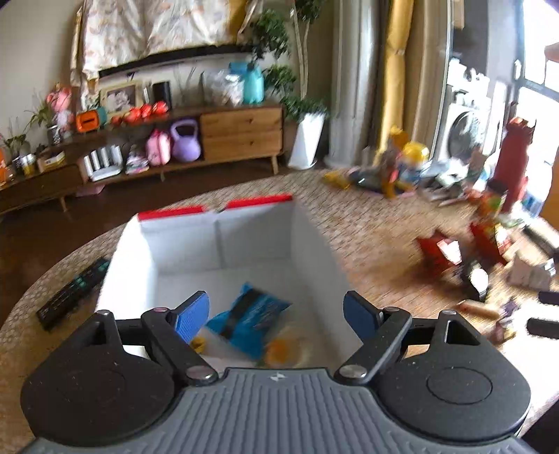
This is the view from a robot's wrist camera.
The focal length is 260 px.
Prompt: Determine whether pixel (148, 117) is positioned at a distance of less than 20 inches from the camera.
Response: Nope

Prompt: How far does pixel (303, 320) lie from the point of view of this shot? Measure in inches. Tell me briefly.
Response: Approximately 11.3 inches.

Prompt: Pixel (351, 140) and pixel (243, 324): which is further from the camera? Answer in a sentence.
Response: Pixel (351, 140) is deeper.

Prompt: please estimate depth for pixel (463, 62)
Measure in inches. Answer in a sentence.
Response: I'd say 45.8 inches.

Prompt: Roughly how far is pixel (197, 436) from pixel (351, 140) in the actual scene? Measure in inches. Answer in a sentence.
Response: My estimate is 69.7 inches.

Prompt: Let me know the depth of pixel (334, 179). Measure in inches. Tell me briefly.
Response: Looks like 22.6 inches.

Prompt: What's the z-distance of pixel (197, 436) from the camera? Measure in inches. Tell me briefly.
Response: Approximately 1.4 inches.

